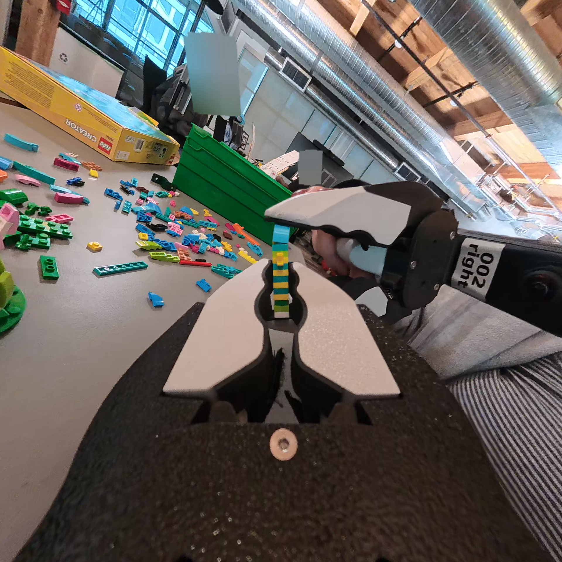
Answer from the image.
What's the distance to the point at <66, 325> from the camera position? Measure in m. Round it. 0.15
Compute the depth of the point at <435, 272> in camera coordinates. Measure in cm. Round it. 18
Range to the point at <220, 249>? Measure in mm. 374
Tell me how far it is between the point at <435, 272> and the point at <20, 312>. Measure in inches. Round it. 11
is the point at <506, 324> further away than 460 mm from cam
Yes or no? No.
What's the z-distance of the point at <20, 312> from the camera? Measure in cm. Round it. 13
